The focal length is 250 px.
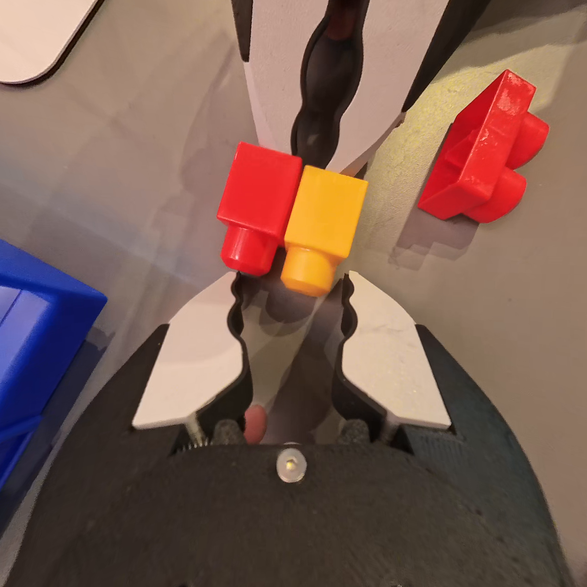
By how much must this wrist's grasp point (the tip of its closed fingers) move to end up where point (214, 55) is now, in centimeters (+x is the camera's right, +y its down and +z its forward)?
(-4.9, -13.9, 1.2)

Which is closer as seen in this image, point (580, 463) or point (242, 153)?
point (242, 153)

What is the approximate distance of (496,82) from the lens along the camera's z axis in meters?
0.12

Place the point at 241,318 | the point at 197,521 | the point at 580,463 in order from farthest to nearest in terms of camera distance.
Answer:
the point at 580,463
the point at 241,318
the point at 197,521

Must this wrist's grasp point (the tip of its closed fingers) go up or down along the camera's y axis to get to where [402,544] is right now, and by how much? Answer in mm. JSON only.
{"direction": "down", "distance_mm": 51}

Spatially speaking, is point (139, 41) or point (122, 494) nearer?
point (122, 494)

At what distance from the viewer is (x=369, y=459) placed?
50mm

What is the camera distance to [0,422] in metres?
0.10

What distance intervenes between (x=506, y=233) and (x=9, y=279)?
231 millimetres

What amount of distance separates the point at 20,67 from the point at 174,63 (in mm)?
92

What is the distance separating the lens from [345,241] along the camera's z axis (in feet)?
0.38

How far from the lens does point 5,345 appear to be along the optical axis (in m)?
0.09

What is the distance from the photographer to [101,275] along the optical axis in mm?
144

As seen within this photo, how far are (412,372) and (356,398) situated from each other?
19 millimetres

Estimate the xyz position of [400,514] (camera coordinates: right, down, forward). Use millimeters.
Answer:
(19, 38, 43)

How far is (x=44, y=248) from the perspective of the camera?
0.14 metres

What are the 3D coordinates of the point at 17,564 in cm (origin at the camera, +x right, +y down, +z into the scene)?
(-4.6, 4.5, 4.1)

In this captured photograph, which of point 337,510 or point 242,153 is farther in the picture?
point 242,153

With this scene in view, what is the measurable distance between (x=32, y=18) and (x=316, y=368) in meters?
0.28

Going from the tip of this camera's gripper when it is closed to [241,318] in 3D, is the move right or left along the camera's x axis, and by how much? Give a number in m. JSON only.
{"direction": "left", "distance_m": 0.022}

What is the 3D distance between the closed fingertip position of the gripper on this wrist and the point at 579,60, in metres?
0.23

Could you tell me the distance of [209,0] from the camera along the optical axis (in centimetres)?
15.7

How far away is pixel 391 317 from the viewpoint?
0.09 metres

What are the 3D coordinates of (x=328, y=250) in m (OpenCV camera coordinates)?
(0.016, -0.020, 0.114)

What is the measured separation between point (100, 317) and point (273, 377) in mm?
106

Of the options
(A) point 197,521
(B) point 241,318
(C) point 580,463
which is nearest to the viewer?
(A) point 197,521

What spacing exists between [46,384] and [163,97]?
170mm
